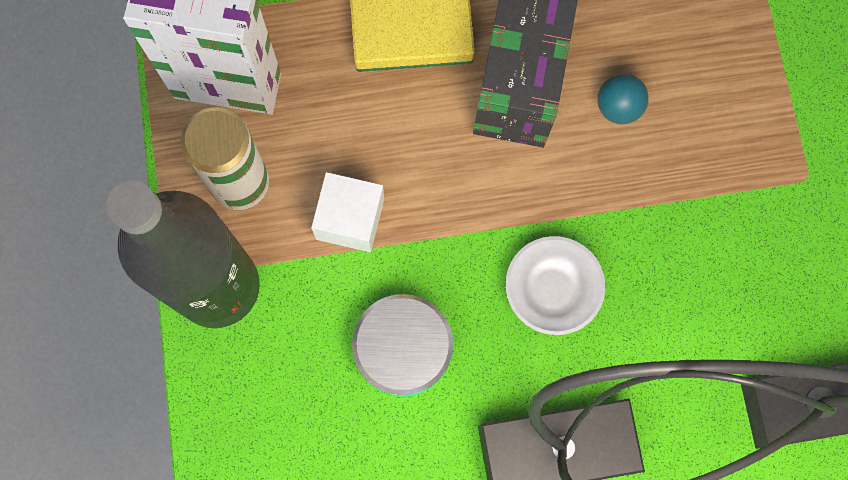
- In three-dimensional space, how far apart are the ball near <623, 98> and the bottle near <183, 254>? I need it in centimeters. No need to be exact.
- 42 centimetres.
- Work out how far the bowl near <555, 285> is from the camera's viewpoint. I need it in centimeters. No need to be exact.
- 97 centimetres.
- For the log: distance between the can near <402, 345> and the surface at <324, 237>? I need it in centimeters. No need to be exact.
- 12 centimetres.
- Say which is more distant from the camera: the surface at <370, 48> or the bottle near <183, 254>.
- The surface at <370, 48>.
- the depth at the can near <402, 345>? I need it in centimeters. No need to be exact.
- 92 centimetres.
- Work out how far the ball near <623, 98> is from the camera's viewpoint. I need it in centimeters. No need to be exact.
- 96 centimetres.
